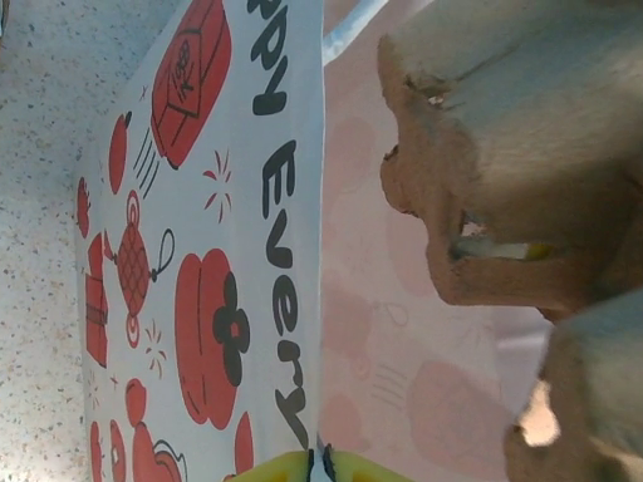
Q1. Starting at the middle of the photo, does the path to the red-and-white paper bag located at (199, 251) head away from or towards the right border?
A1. Away from

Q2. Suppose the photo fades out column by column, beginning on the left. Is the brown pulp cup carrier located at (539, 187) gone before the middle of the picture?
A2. No

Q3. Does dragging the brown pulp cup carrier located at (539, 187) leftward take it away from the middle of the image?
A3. No

